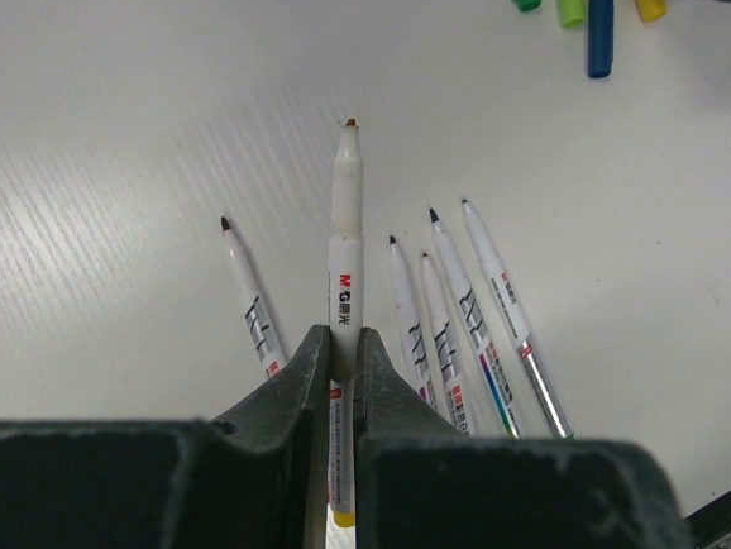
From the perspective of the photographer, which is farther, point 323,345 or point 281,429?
point 323,345

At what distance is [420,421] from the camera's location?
80 millimetres

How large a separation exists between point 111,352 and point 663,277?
268 mm

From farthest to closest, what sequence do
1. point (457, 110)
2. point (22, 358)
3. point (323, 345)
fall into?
point (457, 110) > point (22, 358) > point (323, 345)

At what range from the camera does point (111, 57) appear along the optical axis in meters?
0.217

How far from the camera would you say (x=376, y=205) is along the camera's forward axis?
0.231 meters

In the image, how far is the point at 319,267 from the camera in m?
0.226

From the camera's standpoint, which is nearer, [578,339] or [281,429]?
[281,429]

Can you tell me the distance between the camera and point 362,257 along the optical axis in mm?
136

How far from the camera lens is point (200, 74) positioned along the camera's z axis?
0.222 m

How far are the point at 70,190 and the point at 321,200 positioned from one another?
0.108 meters

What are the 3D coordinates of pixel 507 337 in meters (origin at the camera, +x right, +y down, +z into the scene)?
(0.068, 0.030, 0.236)

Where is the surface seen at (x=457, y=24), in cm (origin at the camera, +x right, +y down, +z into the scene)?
(4.5, -12.1, 24.0)

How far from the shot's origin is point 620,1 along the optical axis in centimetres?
25.4

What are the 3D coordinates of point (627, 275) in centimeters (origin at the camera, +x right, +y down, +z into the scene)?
(13.3, 0.0, 24.9)

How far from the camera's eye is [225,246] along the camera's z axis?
8.67 inches

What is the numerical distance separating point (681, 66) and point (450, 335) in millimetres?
190

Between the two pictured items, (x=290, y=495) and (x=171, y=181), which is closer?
(x=290, y=495)

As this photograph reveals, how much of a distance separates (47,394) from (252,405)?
0.548 ft

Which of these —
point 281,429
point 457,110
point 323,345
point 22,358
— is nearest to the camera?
point 281,429

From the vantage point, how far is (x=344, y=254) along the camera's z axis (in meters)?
0.133

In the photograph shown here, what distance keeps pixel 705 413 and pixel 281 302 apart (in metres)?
0.225

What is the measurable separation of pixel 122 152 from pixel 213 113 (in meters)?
0.043
